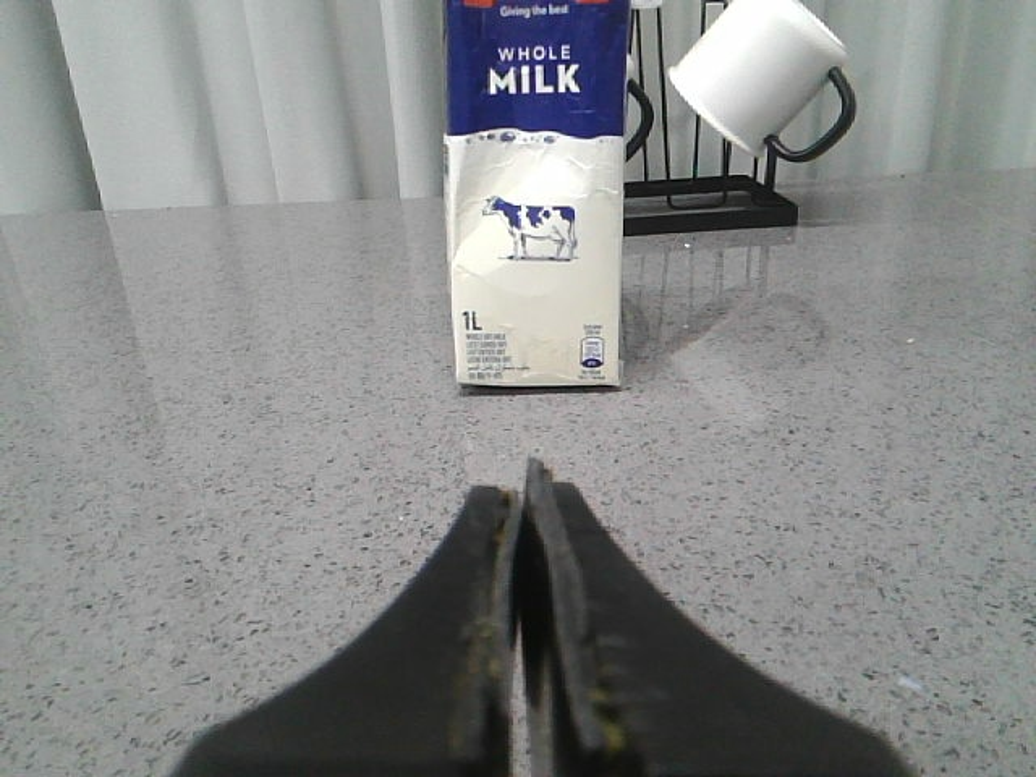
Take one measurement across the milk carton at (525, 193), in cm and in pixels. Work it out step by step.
Actual size: about 7.2 cm
Edges: (445, 193), (622, 193)
Apparent size = 622 - 445 = 177 px
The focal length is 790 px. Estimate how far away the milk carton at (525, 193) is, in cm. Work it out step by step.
Depth = focal length * actual size / apparent size = 790 * 7.2 / 177 = 32.1 cm
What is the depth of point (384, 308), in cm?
48.3
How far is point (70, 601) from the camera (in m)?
0.244
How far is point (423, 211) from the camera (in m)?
0.723
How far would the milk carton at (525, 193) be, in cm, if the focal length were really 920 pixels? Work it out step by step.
Depth = focal length * actual size / apparent size = 920 * 7.2 / 177 = 37.4 cm
